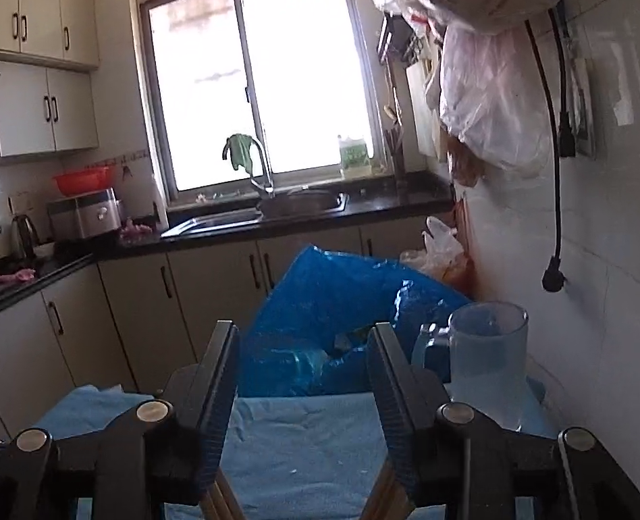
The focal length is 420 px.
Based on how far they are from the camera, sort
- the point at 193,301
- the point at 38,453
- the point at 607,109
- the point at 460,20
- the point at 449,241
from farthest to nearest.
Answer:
the point at 193,301 → the point at 449,241 → the point at 460,20 → the point at 607,109 → the point at 38,453

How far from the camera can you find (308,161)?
199.0 cm

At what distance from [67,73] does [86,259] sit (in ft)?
3.30

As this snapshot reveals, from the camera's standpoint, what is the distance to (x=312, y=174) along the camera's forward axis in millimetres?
1987

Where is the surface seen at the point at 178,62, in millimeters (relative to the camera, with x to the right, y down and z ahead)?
(-744, -1034, 1921)

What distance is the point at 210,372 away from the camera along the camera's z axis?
0.318 feet

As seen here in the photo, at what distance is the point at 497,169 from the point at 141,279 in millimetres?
1347

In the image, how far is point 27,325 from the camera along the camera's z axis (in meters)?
1.12

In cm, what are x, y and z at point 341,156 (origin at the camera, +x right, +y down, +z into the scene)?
(10.3, -48.9, 192.5)

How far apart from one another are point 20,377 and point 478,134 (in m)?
1.42

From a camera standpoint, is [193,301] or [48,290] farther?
[193,301]

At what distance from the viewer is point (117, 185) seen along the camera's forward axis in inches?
78.86

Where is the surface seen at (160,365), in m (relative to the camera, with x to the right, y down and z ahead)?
(-0.687, 0.467, 1.676)

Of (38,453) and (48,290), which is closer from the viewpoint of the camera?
(38,453)

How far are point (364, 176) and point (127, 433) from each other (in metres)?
1.90

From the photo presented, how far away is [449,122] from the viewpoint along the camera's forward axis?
58.9cm

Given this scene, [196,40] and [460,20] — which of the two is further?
[196,40]

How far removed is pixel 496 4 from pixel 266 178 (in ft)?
5.20

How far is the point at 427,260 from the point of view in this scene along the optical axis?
46.51 inches

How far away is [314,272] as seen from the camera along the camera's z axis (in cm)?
78.8

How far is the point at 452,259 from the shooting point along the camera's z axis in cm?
116.4

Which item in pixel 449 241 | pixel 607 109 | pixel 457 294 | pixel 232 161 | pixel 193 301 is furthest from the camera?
pixel 232 161

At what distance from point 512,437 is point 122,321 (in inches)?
70.94
